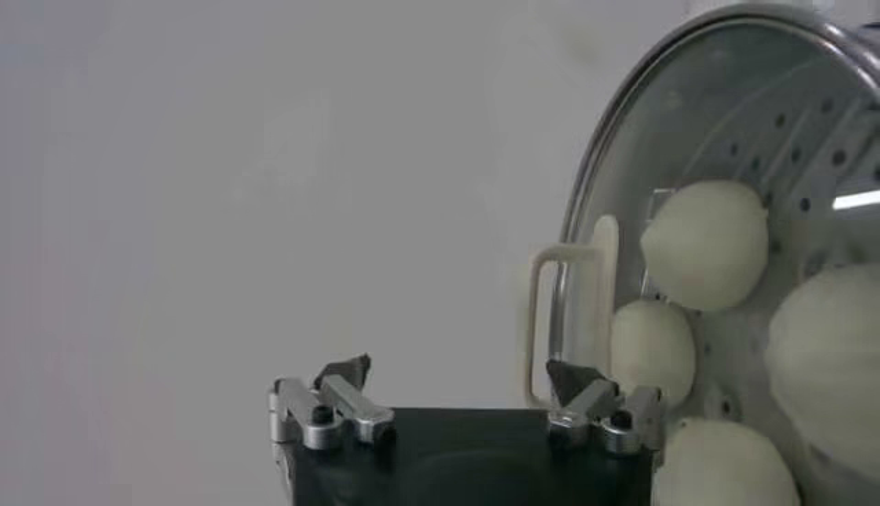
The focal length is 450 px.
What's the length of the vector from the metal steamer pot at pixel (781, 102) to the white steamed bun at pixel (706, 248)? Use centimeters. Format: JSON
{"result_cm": 8.3}
